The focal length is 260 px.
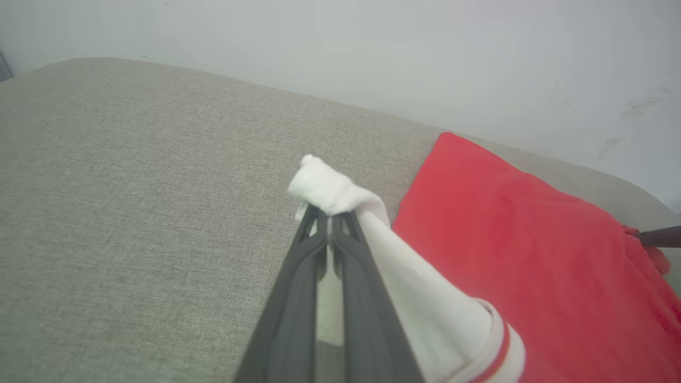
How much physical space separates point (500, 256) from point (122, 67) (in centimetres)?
49.6

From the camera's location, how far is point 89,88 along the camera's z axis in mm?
277

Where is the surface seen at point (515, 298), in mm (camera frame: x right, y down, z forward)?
(132, 86, 188)

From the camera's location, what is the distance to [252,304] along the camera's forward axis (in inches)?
6.04

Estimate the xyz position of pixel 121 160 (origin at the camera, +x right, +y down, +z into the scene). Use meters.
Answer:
(-0.177, -0.019, 0.206)

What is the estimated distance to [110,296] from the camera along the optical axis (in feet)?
0.45

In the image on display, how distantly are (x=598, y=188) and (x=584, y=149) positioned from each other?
0.33 m

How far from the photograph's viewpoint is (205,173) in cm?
21.6

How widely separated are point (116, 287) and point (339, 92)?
0.51 m

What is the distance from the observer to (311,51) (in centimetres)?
51.3

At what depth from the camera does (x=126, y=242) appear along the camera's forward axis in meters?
0.16

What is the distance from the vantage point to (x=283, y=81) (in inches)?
21.73

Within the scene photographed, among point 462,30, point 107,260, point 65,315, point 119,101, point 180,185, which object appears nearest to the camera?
point 65,315

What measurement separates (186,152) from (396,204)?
195mm

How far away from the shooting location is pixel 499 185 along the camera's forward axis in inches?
10.35

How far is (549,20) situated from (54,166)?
29.23 inches

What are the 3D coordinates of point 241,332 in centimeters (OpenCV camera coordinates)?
(-5.4, 8.3, 14.3)

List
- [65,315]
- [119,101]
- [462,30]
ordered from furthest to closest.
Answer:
1. [462,30]
2. [119,101]
3. [65,315]

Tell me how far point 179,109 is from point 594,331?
42.0 centimetres

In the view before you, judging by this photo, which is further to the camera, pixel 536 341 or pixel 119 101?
pixel 119 101

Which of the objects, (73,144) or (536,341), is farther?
(73,144)

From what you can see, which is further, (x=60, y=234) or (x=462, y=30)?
(x=462, y=30)

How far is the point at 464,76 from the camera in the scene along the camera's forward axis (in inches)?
21.21
